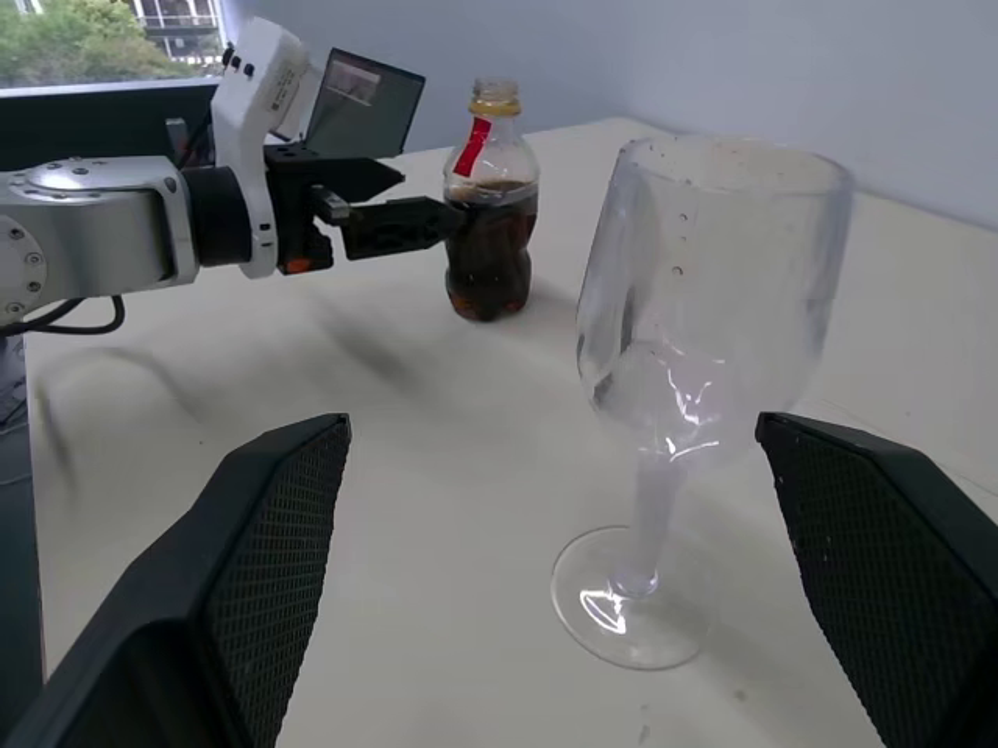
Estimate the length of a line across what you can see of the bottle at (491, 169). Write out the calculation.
Real size ~ 15.4 cm
Endpoints: (491, 80), (491, 320)
Size in pixels = 320 - 80 = 240 px
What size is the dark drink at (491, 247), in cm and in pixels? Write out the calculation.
Real size ~ 9.5 cm
Endpoints: (491, 183), (491, 320)
Size in pixels = 320 - 183 = 137 px
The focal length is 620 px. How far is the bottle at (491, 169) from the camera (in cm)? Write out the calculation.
Distance = focal length * real size / size in pixels = 620 * 15.4 / 240 = 39.8 cm
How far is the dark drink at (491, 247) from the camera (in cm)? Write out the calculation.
Distance = focal length * real size / size in pixels = 620 * 9.5 / 137 = 43.0 cm
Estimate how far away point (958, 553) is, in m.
0.061
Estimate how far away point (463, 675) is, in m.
0.228
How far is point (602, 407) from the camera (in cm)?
18.6
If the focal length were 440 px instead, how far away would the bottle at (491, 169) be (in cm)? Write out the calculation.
Distance = focal length * real size / size in pixels = 440 * 15.4 / 240 = 28.2 cm
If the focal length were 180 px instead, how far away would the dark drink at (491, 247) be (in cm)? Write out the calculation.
Distance = focal length * real size / size in pixels = 180 * 9.5 / 137 = 12.5 cm
